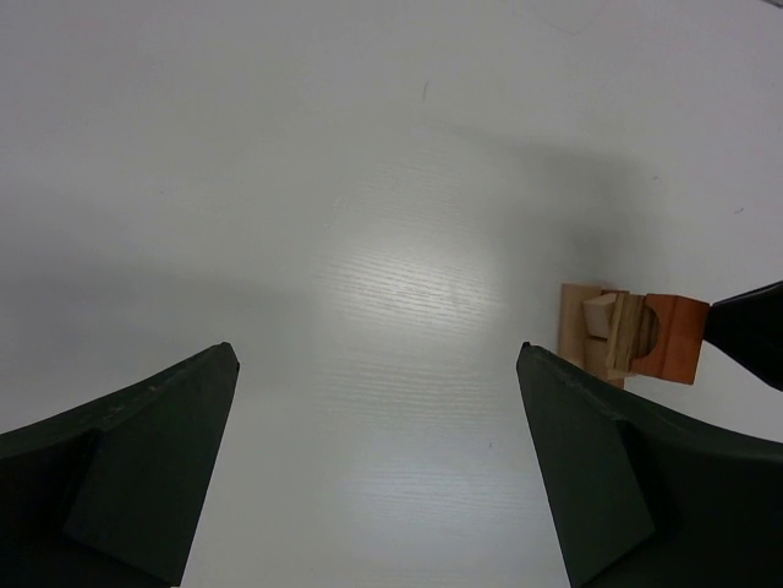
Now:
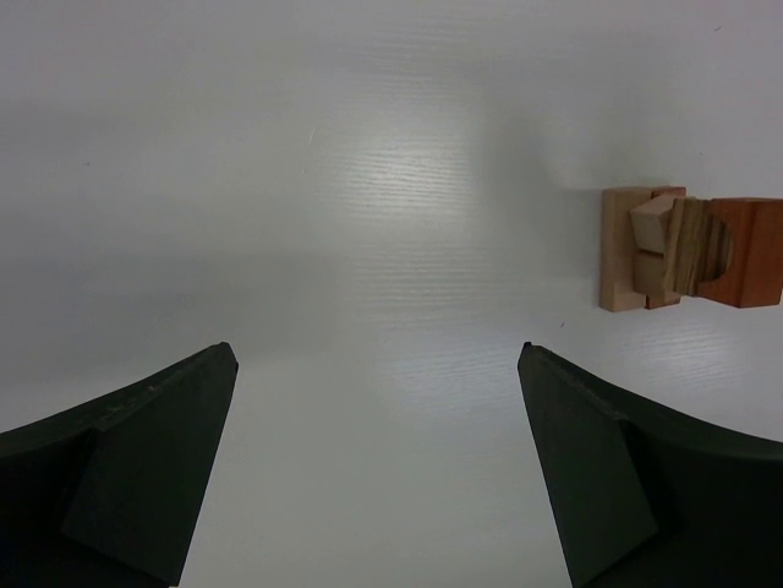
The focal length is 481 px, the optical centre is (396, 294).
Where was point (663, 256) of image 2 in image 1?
[607, 340]
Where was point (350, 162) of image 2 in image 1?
[364, 228]
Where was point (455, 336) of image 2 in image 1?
[430, 387]
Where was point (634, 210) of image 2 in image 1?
[586, 301]
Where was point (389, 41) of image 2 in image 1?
[407, 146]
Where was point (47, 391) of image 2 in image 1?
[73, 375]
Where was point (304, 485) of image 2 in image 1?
[275, 508]
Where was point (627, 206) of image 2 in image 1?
[580, 297]
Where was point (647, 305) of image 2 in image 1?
hidden
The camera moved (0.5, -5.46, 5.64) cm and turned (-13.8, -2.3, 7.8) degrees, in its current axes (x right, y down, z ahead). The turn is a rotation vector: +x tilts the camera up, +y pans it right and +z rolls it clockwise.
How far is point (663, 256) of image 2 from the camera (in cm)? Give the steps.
In image 1: (607, 340)
Lens distortion: small
Without the rotation = (607, 340) rotated by (13.8, 2.3, -7.8) degrees = (630, 192)
Parallax in y = 192 - 256 = -64 px
Pixels from centre = 192 - 294 = -102 px
Depth = (focal length * move down - pixels from centre * move ahead) / parallax = (481 * (-5.46) - (-102) * 5.64) / (-64) = (-2626.26 - (-575.28)) / (-64) = -2050.98 / (-64) = 32.0 cm
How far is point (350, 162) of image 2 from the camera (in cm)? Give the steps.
In image 1: (364, 228)
Lens distortion: small
Without the rotation = (364, 228) rotated by (13.8, 2.3, -7.8) degrees = (365, 108)
Parallax in y = 108 - 162 = -54 px
Pixels from centre = 108 - 294 = -186 px
Depth = (focal length * move down - pixels from centre * move ahead) / parallax = (481 * (-5.46) - (-186) * 5.64) / (-54) = (-2626.26 - (-1049.04)) / (-54) = -1577.22 / (-54) = 29.2 cm
